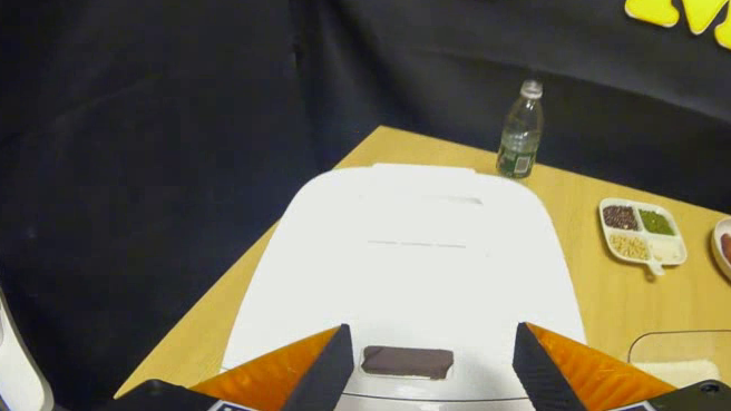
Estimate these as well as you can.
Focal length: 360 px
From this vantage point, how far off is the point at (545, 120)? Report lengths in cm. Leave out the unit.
62.5
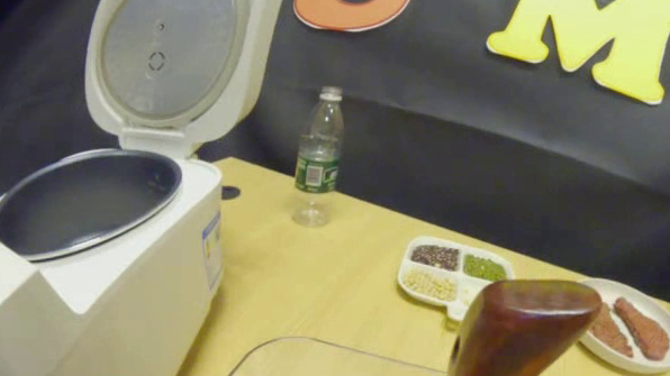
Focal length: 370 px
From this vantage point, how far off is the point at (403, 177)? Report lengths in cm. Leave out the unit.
69.6
